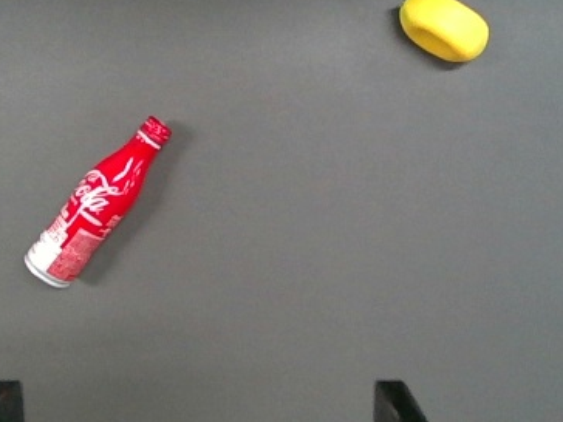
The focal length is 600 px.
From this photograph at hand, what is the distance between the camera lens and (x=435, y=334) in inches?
24.65

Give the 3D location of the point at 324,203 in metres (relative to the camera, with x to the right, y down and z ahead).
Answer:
(0.041, -0.008, 0.604)

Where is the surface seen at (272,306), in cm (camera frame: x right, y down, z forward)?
(-1.0, 9.7, 61.3)

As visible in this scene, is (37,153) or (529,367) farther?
(529,367)

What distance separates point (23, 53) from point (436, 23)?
1.306 ft

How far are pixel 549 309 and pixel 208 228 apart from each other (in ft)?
1.17

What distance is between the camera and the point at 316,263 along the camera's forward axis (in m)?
0.61

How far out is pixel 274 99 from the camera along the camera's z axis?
1.936ft

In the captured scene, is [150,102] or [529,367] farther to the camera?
[529,367]

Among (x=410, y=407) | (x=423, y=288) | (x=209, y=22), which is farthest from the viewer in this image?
(x=423, y=288)

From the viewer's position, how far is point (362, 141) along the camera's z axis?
60.0cm

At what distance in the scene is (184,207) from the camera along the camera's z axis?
59.7cm

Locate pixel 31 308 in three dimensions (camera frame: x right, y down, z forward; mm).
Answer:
(-258, 101, 598)

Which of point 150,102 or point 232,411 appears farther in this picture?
point 232,411

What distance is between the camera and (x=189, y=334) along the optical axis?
0.61 meters

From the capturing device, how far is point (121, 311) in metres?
0.60

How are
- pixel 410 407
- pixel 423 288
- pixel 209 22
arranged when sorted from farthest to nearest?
pixel 423 288 → pixel 209 22 → pixel 410 407

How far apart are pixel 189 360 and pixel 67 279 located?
0.498ft

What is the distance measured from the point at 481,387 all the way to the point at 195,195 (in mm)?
353

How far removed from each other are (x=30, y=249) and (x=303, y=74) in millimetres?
316

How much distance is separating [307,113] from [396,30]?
0.12 m

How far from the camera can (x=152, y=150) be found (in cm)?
55.9

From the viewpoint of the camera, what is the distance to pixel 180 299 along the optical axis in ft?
1.99
